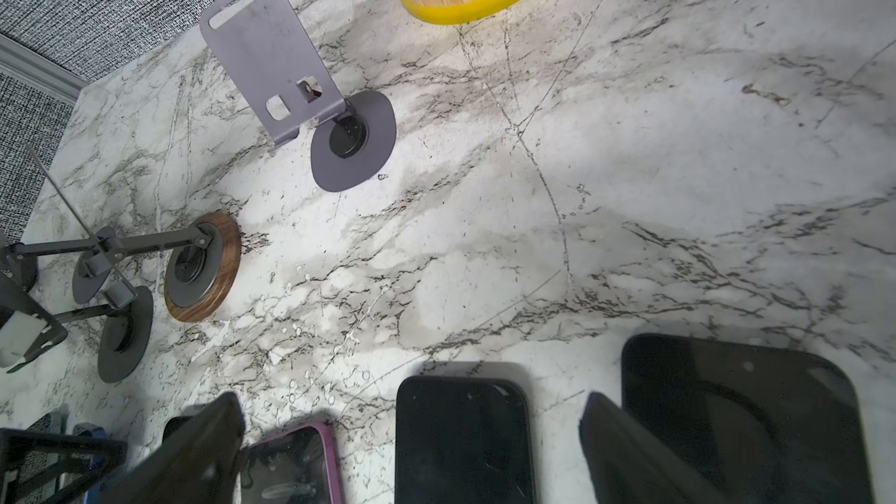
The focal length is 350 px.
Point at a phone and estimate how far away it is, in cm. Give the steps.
Location: (464, 485)
Endpoints: (396, 457), (531, 457)
Apparent span = 531 − 396 = 135 px
Physical span ≈ 7.1 cm
Depth = focal length × physical span / apparent span = 350 × 7.1 / 135 = 18.4 cm
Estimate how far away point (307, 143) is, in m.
0.313
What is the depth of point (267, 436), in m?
0.238
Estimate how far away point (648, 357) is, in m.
0.153
